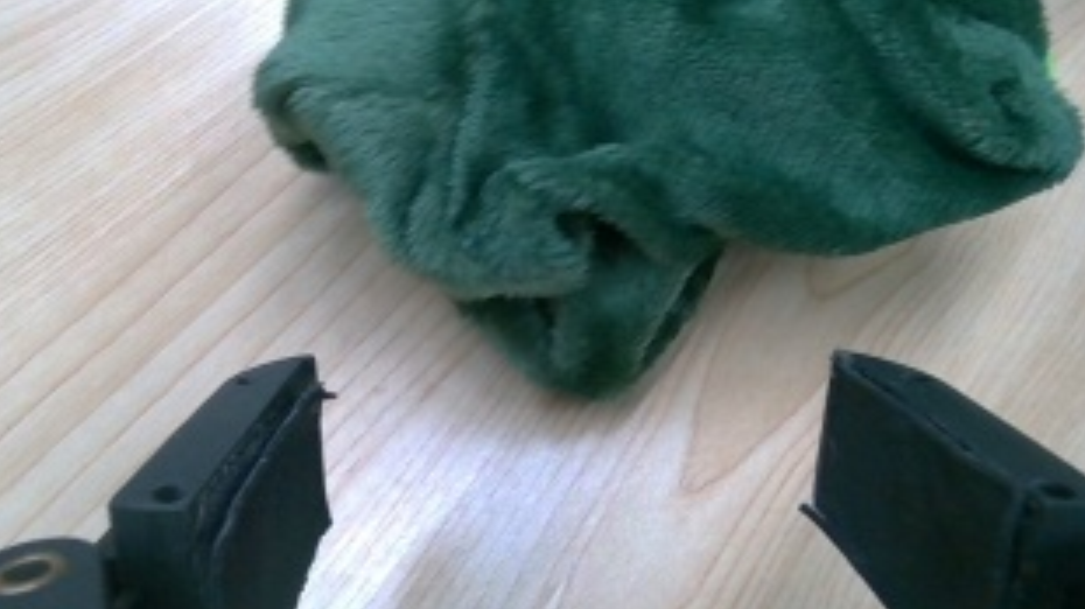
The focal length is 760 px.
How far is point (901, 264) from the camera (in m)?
0.174
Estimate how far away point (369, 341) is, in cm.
17.0
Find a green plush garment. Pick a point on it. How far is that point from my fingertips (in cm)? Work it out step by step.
Where the fingertips would meet: at (562, 404), depth ≈ 11.2 cm
Green plush garment: at (593, 106), depth ≈ 13.6 cm
Ahead = object depth - fingertip depth = 13.6 - 11.2 = 2.4 cm
Right of the fingertips ≈ 0.8 cm
Down from the fingertips ≈ -5.2 cm
Distance = √(ahead² + right² + down²) = √(2.4² + 0.8² + (-5.2)²) = 5.8 cm
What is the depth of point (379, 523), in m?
0.153
